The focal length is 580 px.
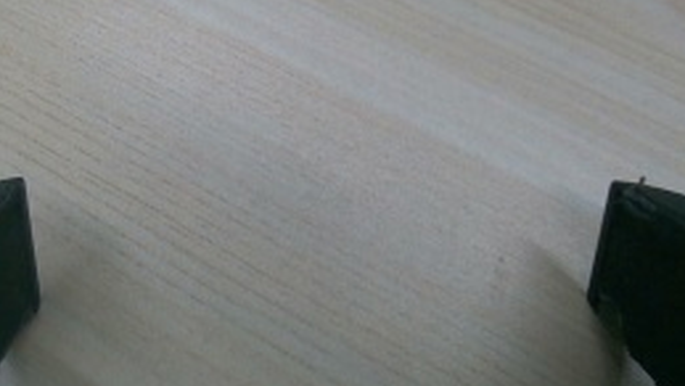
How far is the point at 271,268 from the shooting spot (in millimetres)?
101

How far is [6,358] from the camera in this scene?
8.9cm

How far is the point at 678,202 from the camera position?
3.18 inches

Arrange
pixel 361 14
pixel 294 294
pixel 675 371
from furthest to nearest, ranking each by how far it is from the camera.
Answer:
pixel 361 14 → pixel 294 294 → pixel 675 371

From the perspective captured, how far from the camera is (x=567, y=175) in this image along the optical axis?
0.12 m

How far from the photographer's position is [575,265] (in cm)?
10.9

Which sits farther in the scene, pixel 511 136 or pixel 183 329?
pixel 511 136

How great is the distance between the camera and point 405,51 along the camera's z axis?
0.406 ft

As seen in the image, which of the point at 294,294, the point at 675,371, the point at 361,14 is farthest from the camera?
the point at 361,14

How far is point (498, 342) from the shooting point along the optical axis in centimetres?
10.2

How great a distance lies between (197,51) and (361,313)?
0.06 metres

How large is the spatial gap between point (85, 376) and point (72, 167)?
3.8 centimetres

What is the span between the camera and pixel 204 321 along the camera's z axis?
0.315 feet

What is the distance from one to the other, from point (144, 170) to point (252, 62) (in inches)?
1.28

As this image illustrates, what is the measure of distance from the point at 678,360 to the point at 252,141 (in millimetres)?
74

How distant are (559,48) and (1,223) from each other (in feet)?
0.37

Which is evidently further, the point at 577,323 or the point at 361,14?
the point at 361,14

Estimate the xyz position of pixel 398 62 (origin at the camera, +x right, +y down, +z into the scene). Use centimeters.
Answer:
(1.1, -2.8, 12.2)

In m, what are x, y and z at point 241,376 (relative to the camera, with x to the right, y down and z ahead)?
(-0.017, 0.030, 0.093)

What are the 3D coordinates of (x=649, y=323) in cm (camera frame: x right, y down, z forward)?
(3.9, 1.7, 8.2)

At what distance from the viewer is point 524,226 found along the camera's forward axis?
11.1 cm

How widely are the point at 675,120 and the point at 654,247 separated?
2.26 inches

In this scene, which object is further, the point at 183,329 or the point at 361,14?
the point at 361,14
